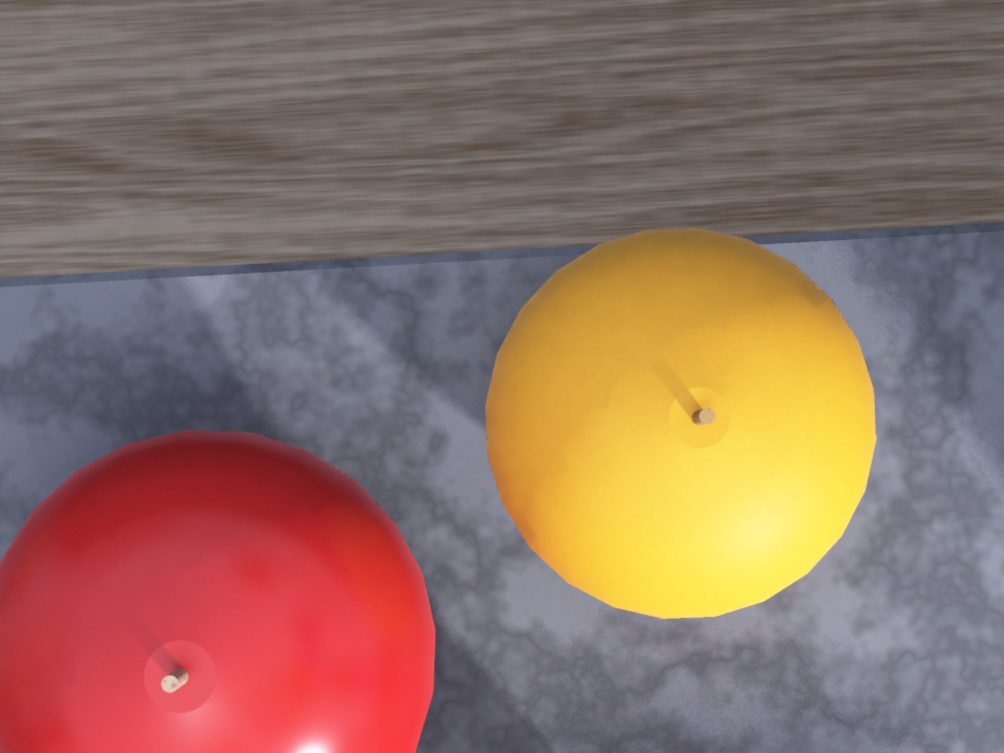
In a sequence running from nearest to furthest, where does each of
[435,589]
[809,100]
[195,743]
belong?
1. [195,743]
2. [435,589]
3. [809,100]

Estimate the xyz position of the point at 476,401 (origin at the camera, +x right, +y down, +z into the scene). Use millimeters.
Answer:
(-5, 5, 372)

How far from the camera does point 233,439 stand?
0.325 m

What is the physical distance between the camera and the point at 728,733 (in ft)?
1.213

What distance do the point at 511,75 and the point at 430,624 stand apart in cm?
70.1

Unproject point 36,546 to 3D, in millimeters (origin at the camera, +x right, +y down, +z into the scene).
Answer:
(-74, 27, 312)

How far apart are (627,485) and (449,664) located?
0.075 metres

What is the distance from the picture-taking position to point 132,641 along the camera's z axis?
0.299 m

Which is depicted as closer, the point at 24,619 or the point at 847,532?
the point at 24,619

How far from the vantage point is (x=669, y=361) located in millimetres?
312

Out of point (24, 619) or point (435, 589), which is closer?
point (24, 619)

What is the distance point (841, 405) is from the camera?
319 mm

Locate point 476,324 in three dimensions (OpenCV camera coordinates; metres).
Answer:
(-0.005, -0.010, 0.373)

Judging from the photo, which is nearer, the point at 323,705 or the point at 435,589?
the point at 323,705

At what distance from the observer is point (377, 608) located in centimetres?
31.2

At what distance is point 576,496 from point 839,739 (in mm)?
90

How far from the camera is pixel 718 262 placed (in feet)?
1.056

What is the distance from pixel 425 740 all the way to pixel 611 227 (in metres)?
0.650

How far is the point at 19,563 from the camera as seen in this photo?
0.315 metres

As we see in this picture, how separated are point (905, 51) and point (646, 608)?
0.729 m

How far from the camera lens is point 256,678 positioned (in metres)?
0.300

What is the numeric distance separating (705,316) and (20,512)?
14.0 centimetres

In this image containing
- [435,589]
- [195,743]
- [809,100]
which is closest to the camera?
[195,743]
